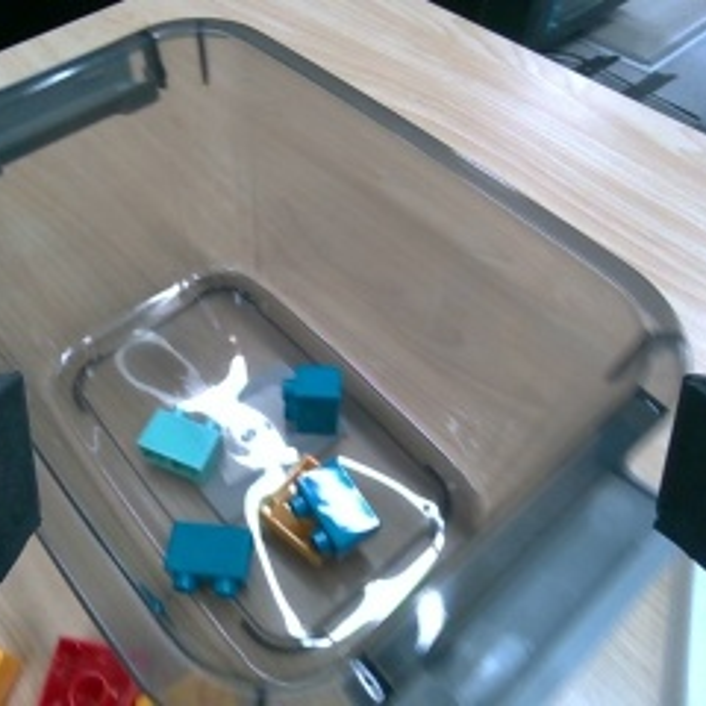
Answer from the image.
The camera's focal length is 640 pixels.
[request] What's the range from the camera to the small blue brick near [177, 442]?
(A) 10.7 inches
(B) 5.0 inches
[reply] (A)
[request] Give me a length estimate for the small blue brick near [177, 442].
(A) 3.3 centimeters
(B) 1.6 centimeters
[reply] (A)
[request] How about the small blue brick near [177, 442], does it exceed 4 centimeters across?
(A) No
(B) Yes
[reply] (A)
